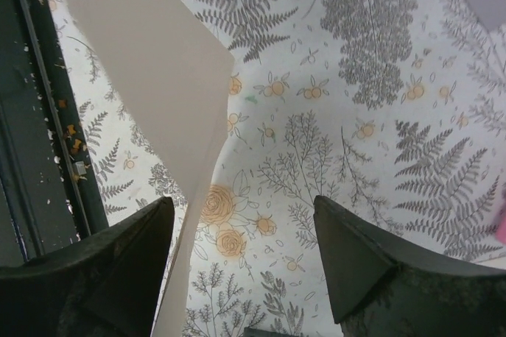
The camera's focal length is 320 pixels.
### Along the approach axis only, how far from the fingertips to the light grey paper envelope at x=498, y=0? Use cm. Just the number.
22.2

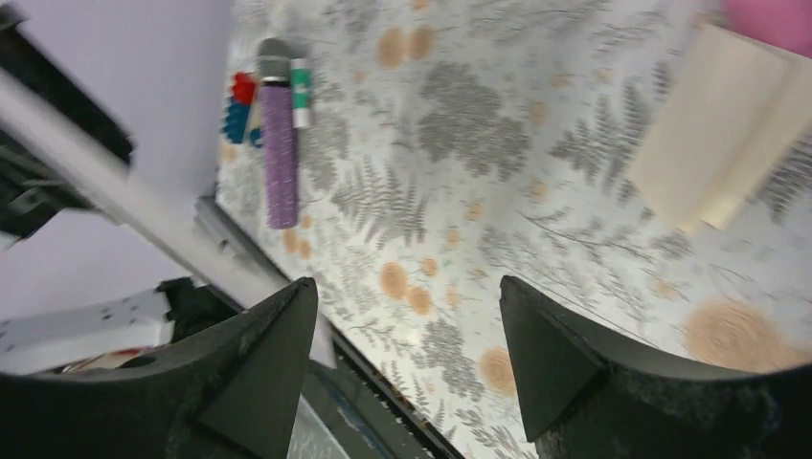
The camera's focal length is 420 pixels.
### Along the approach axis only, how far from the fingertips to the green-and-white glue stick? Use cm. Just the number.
39.8

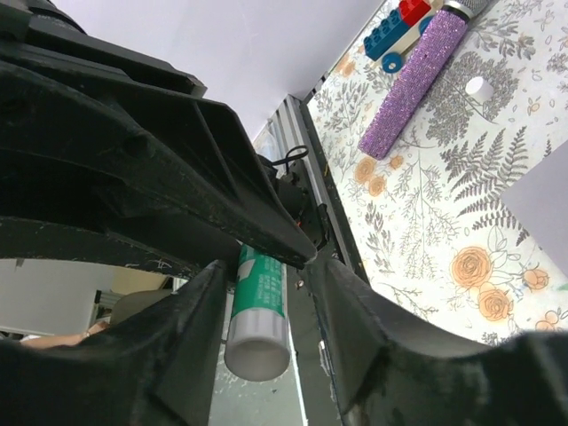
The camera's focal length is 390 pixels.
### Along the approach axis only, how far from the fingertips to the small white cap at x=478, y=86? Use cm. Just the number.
27.1

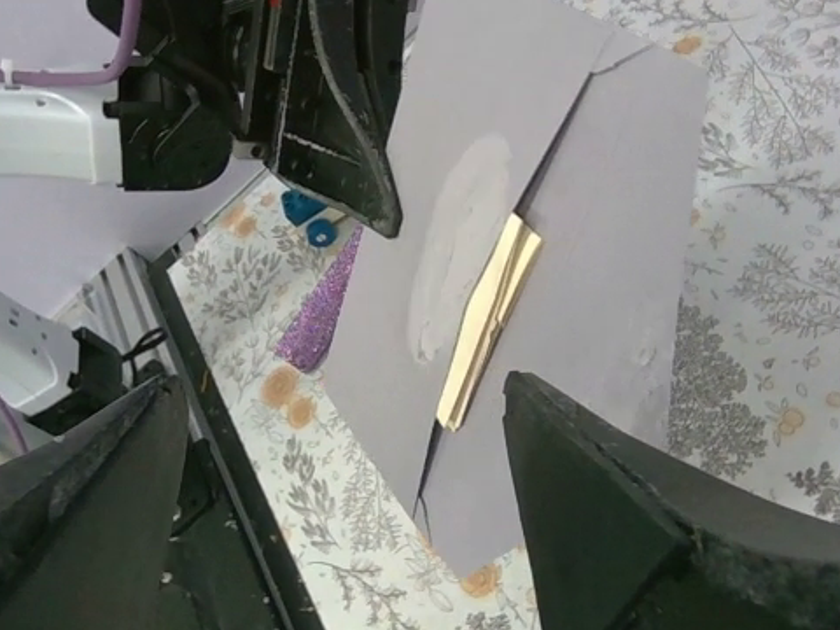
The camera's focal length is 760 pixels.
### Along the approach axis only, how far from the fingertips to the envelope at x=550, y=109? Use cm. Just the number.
12.2

